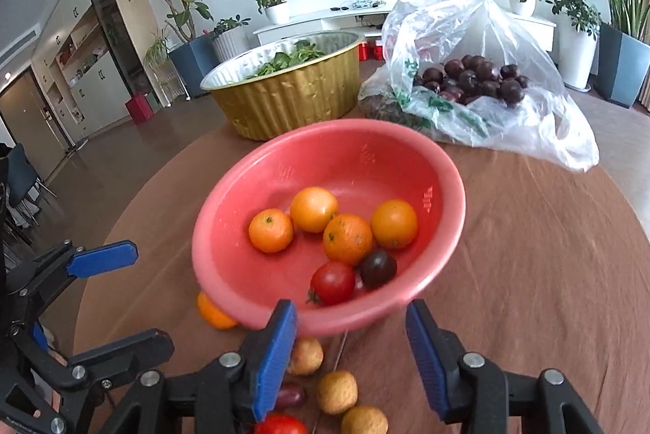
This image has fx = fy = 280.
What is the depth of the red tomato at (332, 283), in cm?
18.7
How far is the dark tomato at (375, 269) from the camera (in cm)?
18.7
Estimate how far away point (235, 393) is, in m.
0.065
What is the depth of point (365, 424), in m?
0.128
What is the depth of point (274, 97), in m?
0.295
